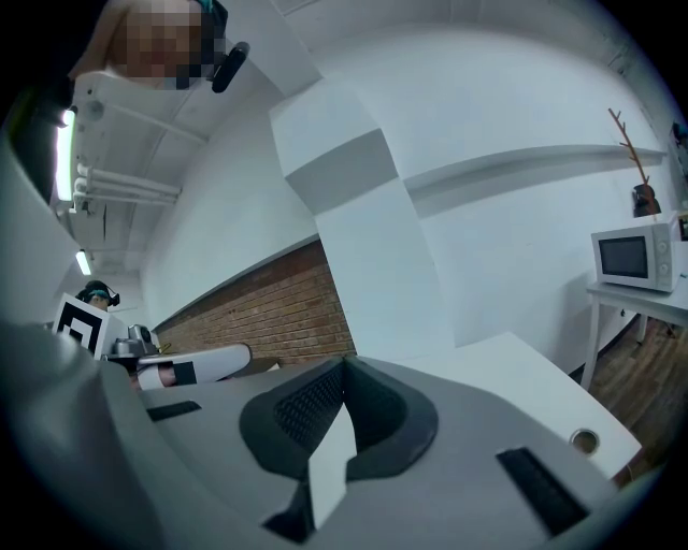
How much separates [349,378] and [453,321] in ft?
2.667

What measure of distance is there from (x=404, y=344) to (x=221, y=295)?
1.488 meters

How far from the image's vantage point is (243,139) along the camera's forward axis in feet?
3.092

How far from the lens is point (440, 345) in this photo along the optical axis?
1.806 feet

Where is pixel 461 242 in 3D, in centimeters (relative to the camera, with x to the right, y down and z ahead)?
(55.4, -15.1, 66.6)

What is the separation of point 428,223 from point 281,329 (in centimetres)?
109.5

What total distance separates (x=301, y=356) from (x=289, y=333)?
0.172 metres

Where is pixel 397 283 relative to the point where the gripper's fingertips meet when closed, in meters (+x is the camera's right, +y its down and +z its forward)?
(0.206, -0.018, 0.492)

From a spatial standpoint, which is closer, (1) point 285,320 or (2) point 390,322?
(2) point 390,322

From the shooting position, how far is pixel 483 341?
0.487 m

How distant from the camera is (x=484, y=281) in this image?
0.639 meters

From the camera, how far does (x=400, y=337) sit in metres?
0.603

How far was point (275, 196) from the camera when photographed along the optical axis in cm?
83.5

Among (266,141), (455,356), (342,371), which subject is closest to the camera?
(342,371)

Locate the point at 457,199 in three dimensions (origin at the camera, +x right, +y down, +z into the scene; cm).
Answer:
(54.7, -36.4, 65.5)

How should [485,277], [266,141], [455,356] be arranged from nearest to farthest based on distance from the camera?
[455,356] → [485,277] → [266,141]

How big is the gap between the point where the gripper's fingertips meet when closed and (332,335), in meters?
0.868

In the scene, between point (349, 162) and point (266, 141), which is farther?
point (266, 141)

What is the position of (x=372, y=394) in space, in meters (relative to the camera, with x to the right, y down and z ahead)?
(0.015, 0.067, 0.077)

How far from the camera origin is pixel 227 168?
3.275 ft

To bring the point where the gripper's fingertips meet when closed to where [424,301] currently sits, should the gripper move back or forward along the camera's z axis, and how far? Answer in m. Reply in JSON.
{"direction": "forward", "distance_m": 0.461}

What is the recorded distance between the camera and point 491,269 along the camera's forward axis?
0.623 metres

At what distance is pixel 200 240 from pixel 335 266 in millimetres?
1340

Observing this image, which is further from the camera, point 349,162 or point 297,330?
point 297,330

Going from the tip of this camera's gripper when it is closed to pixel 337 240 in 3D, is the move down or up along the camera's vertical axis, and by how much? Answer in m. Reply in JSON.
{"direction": "up", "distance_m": 0.196}

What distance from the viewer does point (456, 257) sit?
678 mm

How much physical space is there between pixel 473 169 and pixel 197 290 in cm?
217.7
